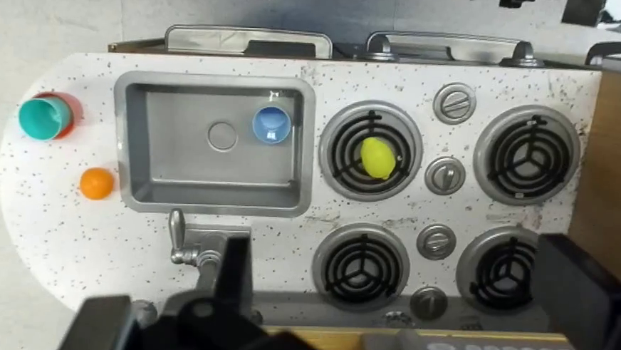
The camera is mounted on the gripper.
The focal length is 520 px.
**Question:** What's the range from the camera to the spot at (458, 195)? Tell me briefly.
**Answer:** It's about 69.0 centimetres away.

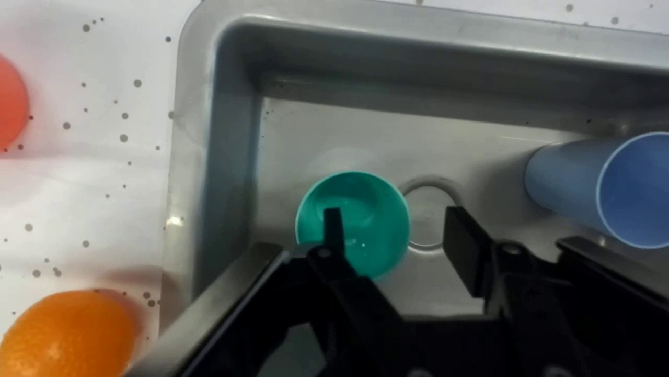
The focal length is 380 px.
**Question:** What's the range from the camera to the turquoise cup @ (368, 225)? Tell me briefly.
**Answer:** It's about 20.3 centimetres away.

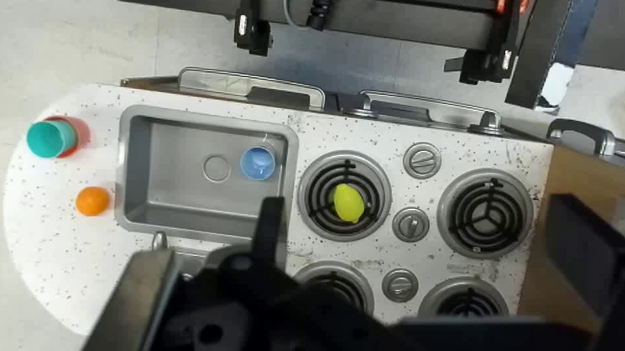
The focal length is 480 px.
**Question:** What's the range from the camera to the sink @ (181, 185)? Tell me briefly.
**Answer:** It's about 75.4 centimetres away.

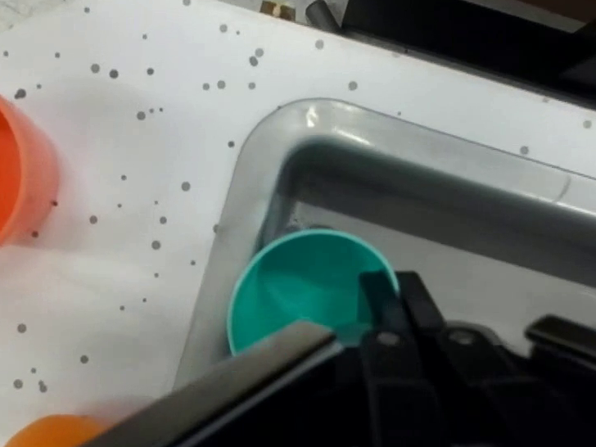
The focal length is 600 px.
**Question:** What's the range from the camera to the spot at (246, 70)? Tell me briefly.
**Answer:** It's about 20.8 centimetres away.

